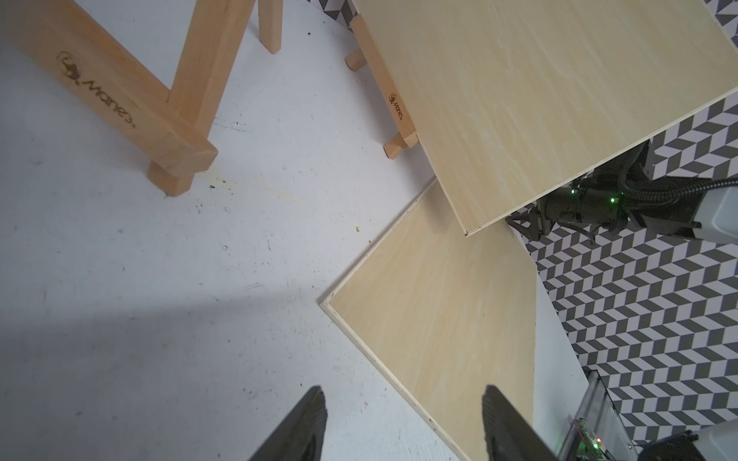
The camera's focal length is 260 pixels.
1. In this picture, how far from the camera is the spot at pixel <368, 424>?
8 inches.
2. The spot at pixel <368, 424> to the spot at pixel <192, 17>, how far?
10 inches.
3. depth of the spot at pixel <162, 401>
5 inches.
